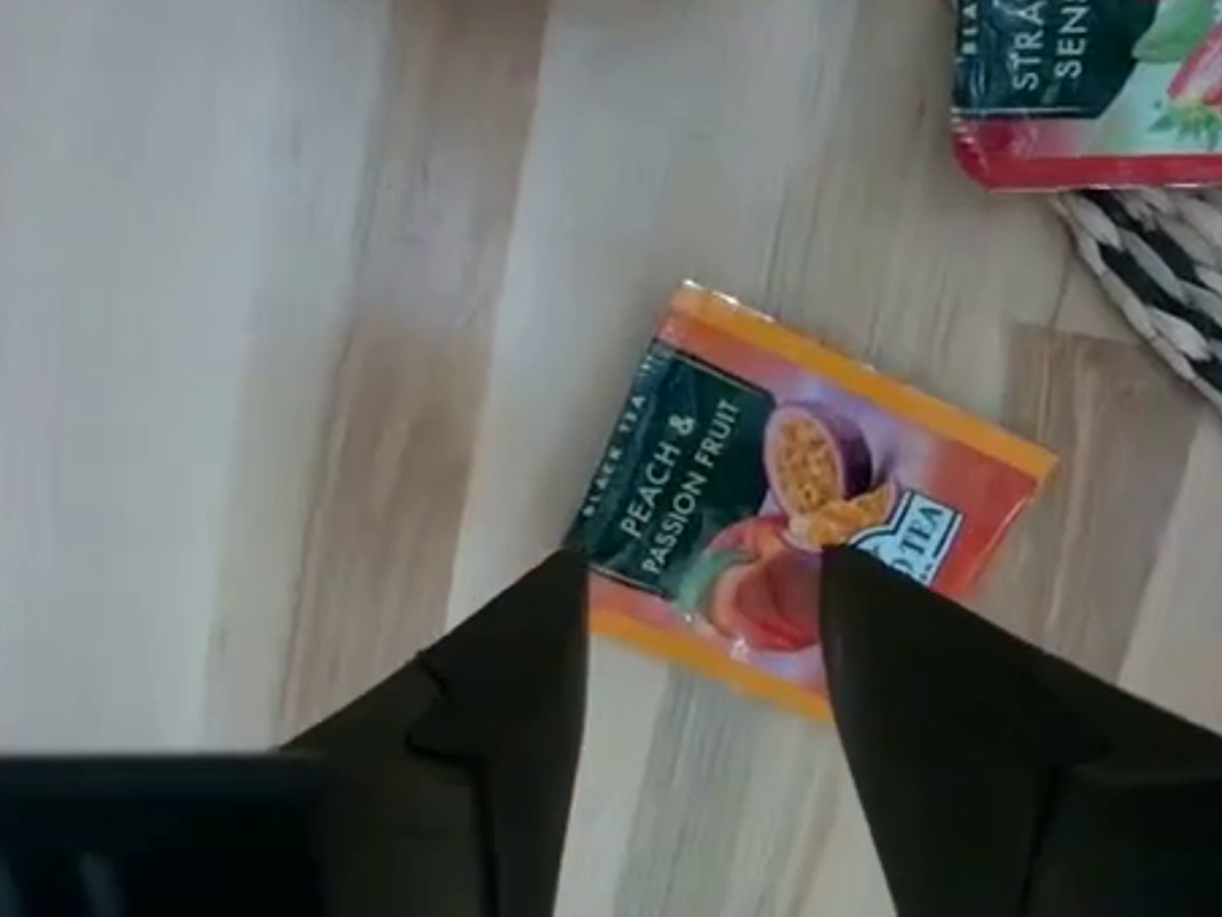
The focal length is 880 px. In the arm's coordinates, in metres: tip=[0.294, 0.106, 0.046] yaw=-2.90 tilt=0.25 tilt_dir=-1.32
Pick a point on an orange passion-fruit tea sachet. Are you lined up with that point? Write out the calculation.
Orange passion-fruit tea sachet: at (777, 455)
Spot straight below the gripper: (687, 517)
Gap right in the image: about 0.015 m
Gap up in the image: about 0.011 m
Image right, in the arm's axes = (cos(yaw), sin(yaw)) = (cos(-2.90), sin(-2.90)) = (-0.971, -0.239)
Image up, in the arm's axes = (-sin(yaw), cos(yaw)) = (0.239, -0.971)
Move = gap right * image right + gap up * image up = 0.015 * (-0.971, -0.239) + 0.011 * (0.239, -0.971) = (-0.012, -0.014) m
Goal = tip + move = (0.294, 0.106) + (-0.012, -0.014) = (0.282, 0.092) m
Length of the move = sqrt((-0.012)^2 + (-0.014)^2) = 0.018 m
Lined up (within 0.02 m)? 0.018 < 0.02, so yes
